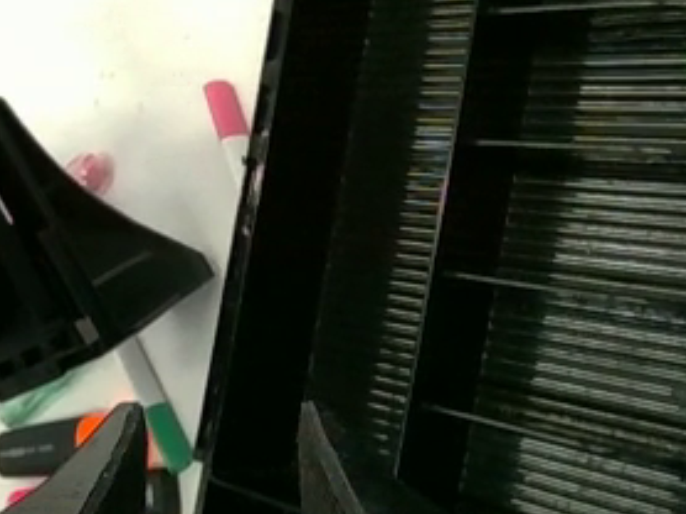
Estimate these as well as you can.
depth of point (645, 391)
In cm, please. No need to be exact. 30
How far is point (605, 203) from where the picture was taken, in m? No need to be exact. 0.32
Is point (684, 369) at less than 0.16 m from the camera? No
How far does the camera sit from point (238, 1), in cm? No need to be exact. 43
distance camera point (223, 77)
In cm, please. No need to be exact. 43
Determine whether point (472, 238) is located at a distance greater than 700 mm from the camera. No
